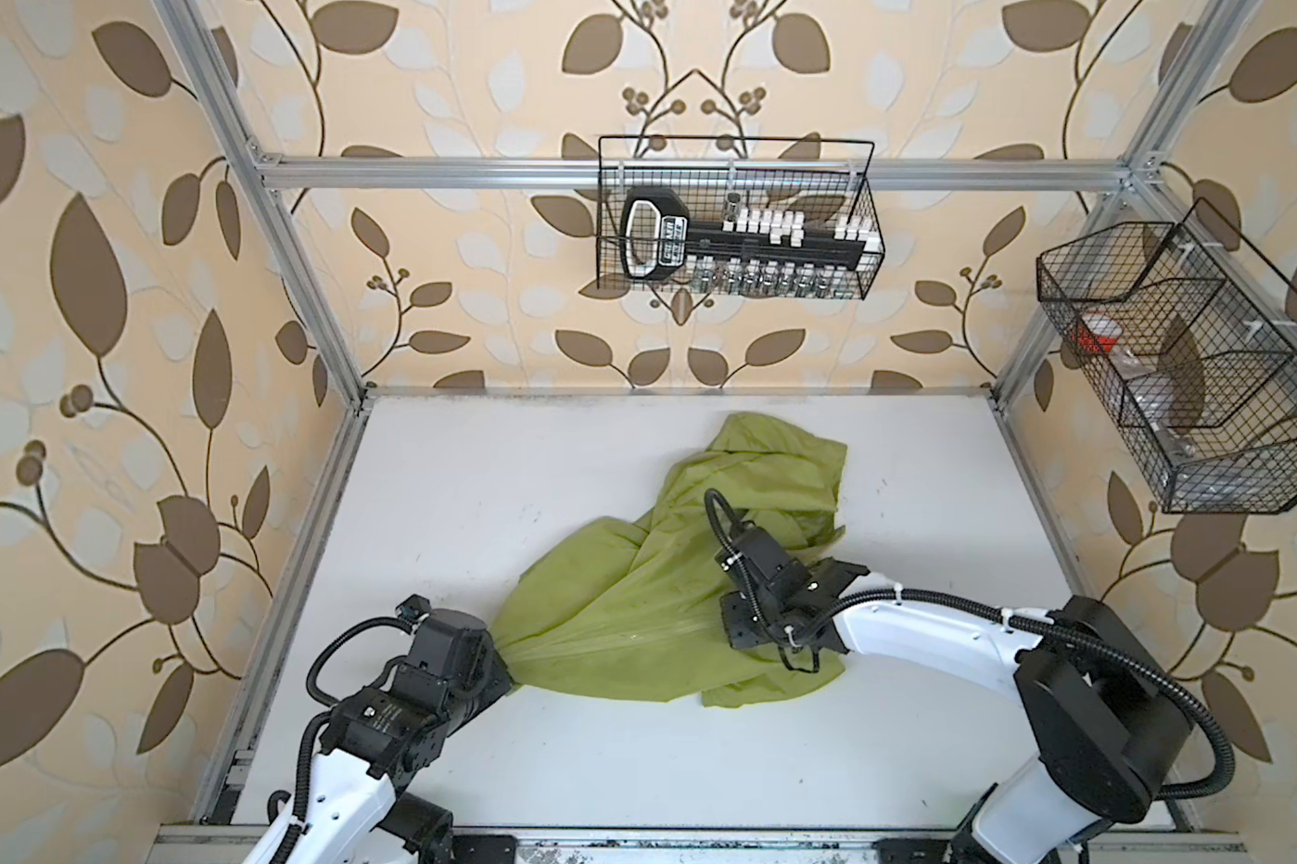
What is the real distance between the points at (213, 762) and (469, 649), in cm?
50.4
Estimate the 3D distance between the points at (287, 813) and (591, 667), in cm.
41.6
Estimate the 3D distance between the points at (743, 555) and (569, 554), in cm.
34.5
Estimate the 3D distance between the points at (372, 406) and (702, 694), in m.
0.770
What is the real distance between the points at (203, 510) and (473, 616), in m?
0.447
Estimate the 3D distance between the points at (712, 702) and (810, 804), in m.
0.161
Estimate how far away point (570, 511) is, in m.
1.062
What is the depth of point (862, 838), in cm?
78.7
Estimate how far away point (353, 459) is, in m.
1.150
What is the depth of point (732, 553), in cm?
70.6
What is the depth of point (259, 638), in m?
0.988
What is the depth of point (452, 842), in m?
0.693
